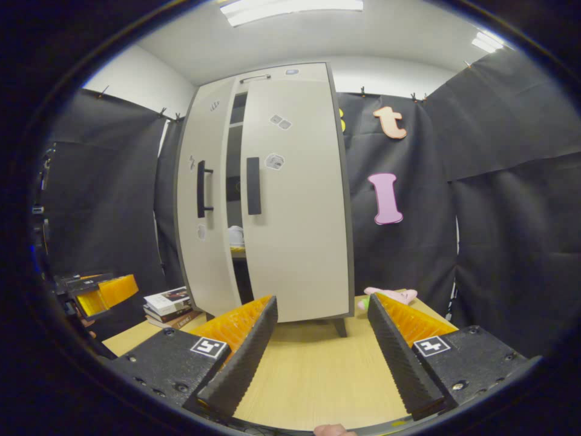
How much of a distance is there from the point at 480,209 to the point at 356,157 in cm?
78.1

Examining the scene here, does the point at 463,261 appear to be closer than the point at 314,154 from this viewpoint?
No

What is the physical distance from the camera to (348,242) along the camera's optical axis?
1.623ft

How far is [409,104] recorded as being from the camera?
38.55 inches

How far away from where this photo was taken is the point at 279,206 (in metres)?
0.47

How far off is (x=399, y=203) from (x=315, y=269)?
74.5 centimetres

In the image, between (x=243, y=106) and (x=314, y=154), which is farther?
(x=243, y=106)

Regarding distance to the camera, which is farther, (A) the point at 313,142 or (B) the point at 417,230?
(B) the point at 417,230

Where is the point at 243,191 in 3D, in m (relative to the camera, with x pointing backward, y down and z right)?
(-0.449, -0.071, -0.113)

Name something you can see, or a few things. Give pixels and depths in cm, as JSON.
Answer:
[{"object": "pale shoe", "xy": [236, 235], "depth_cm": 51.2}]

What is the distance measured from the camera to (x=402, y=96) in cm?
102.2

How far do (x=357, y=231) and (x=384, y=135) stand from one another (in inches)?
27.16

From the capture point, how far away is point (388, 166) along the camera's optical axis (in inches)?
37.80

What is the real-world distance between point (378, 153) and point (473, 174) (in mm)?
576

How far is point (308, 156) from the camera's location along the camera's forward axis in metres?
0.48

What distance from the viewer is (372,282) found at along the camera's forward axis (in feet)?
3.12

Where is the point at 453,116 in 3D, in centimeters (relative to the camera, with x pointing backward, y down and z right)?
(-67.7, -71.5, 93.1)

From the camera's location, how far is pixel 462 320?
690 millimetres
